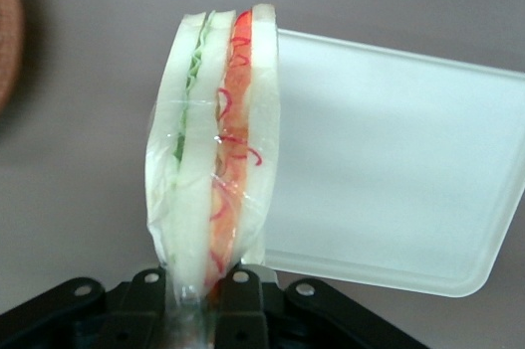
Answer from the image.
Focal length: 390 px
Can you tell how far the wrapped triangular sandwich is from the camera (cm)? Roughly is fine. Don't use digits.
thirteen centimetres
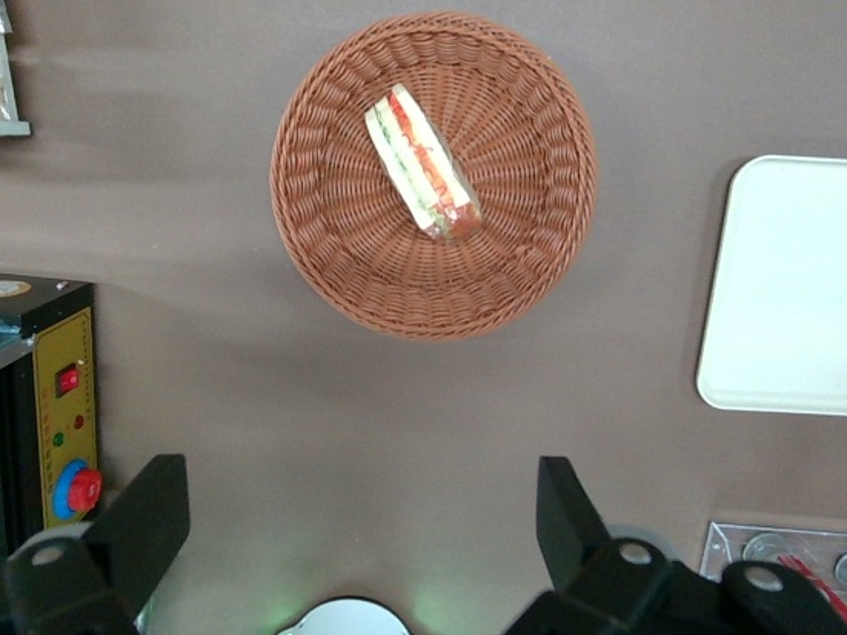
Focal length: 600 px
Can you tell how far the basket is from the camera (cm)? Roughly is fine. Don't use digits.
fifty-seven centimetres
